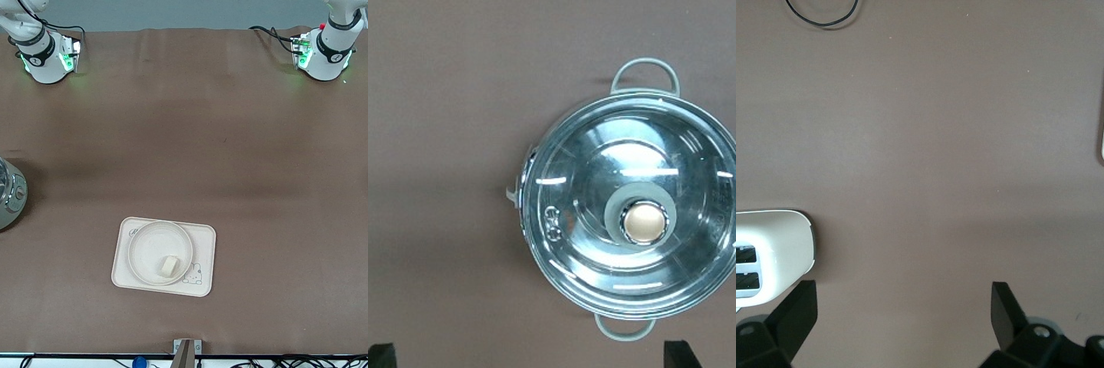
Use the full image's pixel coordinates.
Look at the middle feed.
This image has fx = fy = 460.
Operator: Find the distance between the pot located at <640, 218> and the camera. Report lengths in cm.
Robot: 42.3
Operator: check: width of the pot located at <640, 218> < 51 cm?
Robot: yes
